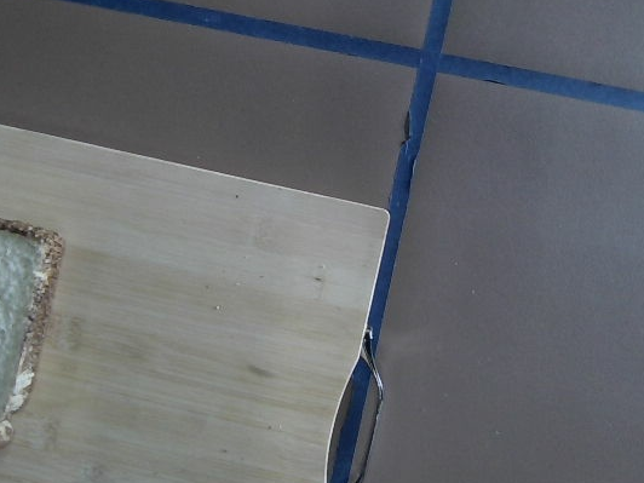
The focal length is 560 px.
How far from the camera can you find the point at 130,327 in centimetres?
30.4

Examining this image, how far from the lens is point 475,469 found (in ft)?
1.051

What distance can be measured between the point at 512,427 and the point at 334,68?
224mm

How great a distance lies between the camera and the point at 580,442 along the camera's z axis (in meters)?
0.320

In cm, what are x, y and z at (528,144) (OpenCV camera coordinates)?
(11.3, -5.3, 31.0)

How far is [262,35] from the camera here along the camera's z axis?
307mm

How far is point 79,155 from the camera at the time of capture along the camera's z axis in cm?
30.0

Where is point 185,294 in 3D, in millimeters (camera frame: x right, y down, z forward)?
(-74, 29, 303)

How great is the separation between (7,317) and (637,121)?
14.11 inches

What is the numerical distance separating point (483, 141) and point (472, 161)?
0.013m

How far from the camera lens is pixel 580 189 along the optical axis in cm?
31.2

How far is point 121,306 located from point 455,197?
193mm

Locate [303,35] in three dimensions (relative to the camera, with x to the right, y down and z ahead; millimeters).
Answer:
(-10, -113, 307)

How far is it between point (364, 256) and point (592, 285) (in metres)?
0.128

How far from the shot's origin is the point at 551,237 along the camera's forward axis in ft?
1.028

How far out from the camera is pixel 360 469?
319 mm

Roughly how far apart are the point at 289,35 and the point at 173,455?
0.240 meters

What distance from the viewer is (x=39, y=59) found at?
306 millimetres
